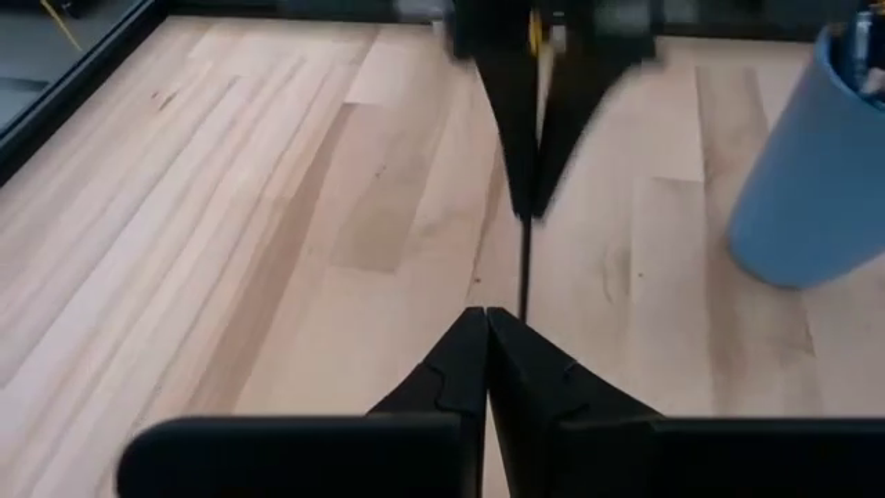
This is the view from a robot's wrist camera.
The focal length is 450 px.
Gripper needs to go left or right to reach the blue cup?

Right

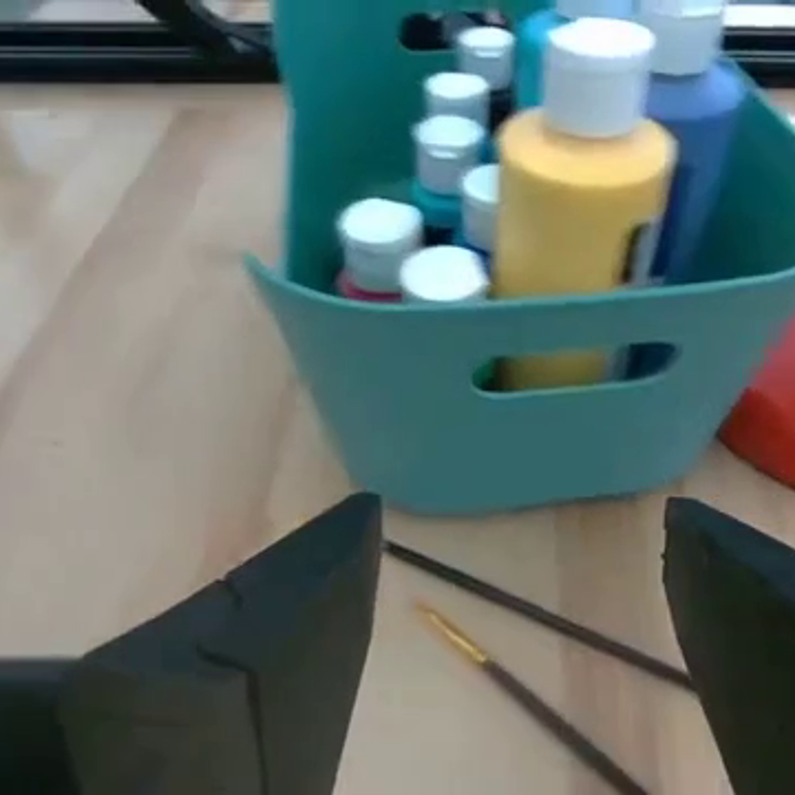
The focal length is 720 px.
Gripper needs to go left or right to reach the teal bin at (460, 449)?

Left

